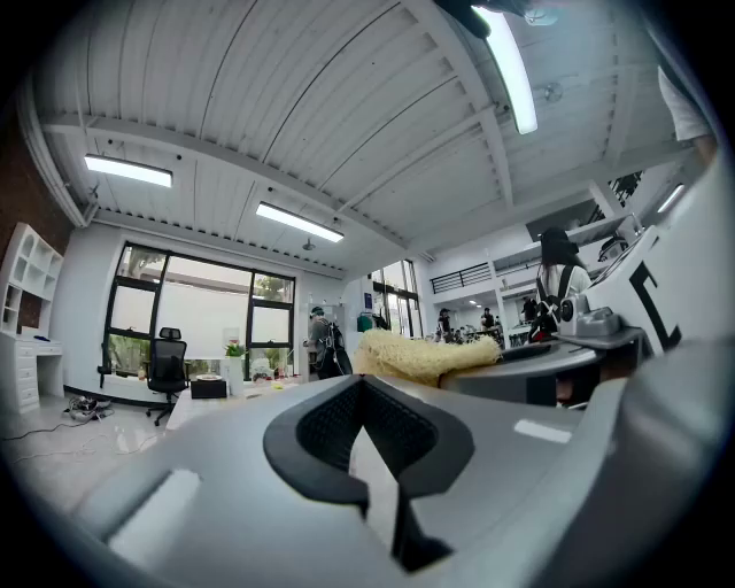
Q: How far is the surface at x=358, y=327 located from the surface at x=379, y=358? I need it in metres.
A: about 4.16 meters
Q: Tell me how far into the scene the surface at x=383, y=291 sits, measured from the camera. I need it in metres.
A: about 5.97 meters
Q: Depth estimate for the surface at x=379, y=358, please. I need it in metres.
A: about 0.12 meters
